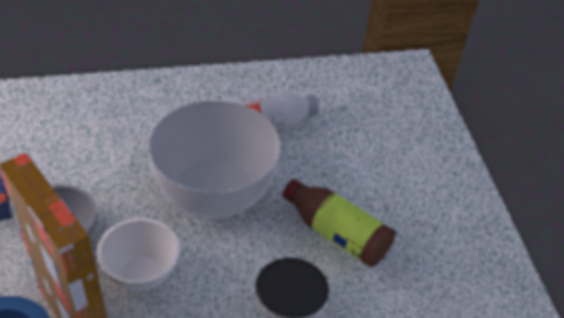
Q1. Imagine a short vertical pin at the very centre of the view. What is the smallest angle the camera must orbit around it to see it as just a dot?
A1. 45°.

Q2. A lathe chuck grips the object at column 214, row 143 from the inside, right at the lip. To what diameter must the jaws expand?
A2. 6.4 in.

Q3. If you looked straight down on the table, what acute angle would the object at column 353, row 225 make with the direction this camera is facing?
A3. 54°.

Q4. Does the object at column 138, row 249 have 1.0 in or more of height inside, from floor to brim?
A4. Yes.

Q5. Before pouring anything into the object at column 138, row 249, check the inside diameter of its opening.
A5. 3.4 in.

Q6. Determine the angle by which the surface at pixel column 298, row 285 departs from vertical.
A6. 90°.

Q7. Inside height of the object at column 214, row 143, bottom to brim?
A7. 3.2 in.

